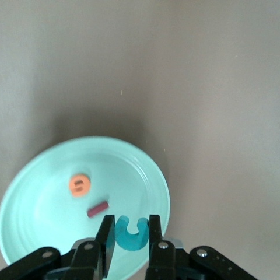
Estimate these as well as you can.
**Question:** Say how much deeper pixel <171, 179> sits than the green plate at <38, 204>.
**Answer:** about 6.4 centimetres

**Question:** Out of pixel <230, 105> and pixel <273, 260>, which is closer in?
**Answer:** pixel <230, 105>

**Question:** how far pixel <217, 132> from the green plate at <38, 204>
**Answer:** about 26.1 centimetres

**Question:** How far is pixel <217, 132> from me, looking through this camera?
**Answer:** about 34.0 centimetres

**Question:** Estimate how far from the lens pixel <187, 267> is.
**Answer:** about 10.5 centimetres

